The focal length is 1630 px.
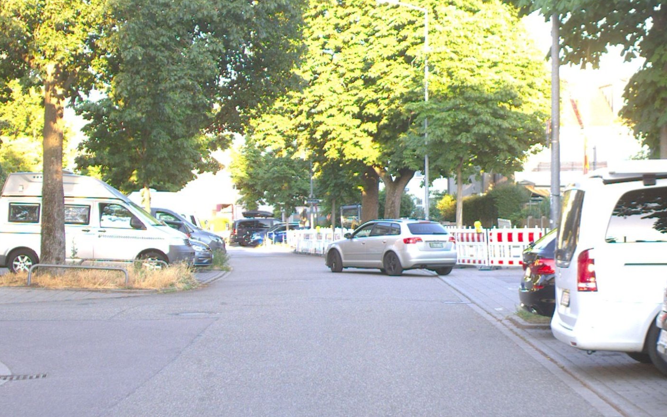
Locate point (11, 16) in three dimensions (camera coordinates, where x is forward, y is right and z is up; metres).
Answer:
(31.78, -6.22, 3.67)

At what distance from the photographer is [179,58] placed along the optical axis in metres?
31.8

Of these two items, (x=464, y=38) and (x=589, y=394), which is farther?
(x=464, y=38)

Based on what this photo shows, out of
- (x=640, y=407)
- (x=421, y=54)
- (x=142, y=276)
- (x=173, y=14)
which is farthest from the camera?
(x=421, y=54)

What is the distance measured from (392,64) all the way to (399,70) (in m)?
0.41

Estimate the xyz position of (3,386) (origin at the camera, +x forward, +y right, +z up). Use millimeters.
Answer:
(15560, -3133, -1675)

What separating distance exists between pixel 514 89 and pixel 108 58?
21.8 metres

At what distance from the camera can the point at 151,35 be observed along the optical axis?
102 feet

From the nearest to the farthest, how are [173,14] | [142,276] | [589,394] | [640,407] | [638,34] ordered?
[640,407] → [589,394] → [638,34] → [173,14] → [142,276]

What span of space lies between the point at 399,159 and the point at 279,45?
3149 centimetres

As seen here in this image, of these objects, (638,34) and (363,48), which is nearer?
(638,34)

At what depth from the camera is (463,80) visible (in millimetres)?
53175

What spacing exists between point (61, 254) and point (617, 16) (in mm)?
17087

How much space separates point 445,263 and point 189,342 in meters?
20.7

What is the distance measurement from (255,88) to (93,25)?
243 inches

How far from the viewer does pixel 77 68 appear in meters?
35.2

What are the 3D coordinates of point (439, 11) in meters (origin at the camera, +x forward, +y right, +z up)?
(54.29, 3.54, 6.49)

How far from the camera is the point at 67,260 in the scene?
115ft

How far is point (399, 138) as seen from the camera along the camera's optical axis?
229 feet

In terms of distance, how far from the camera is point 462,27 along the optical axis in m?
54.3

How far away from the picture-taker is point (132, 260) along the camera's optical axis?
38.0m

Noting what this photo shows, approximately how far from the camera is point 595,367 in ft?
52.7
